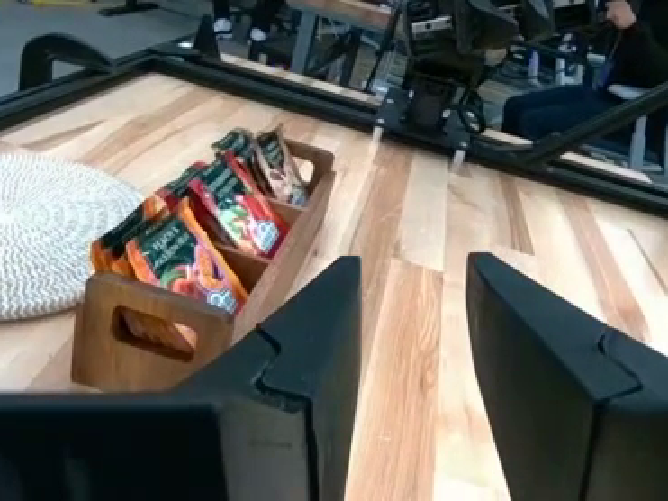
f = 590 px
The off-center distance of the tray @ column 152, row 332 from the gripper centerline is 11.2 centimeters left.
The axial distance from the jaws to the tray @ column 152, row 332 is 13.9 centimeters.
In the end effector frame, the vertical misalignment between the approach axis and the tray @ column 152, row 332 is 10.6 centimeters down.
